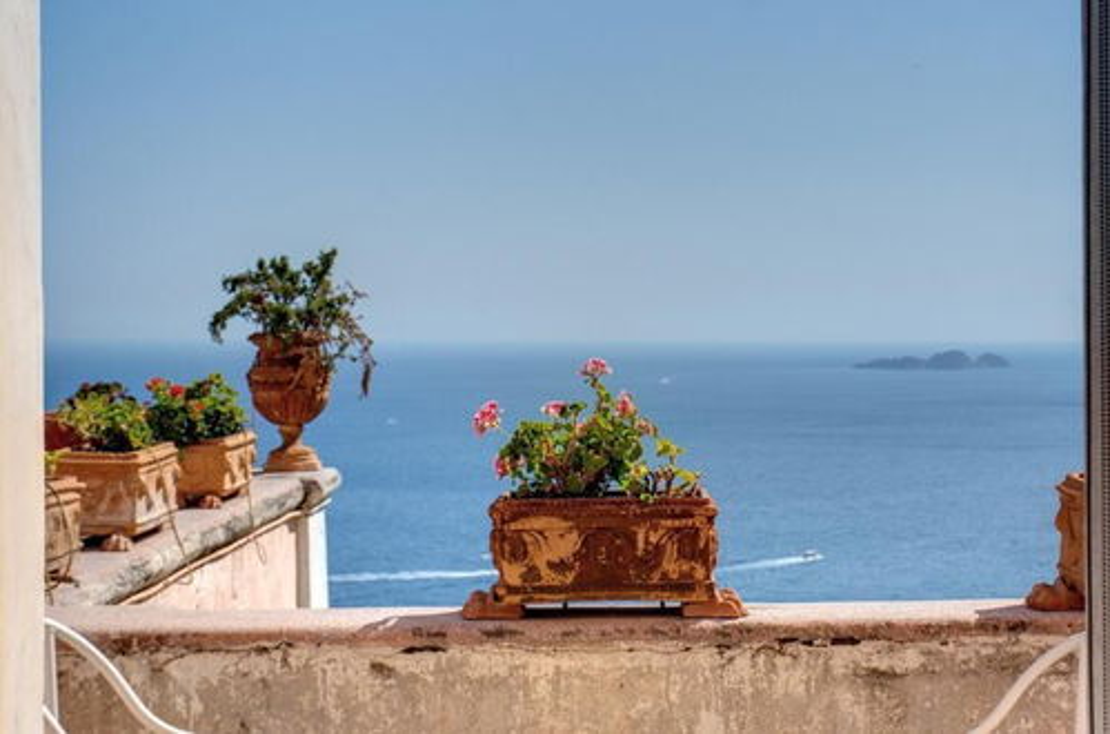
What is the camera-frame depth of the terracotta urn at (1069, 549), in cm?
347.3
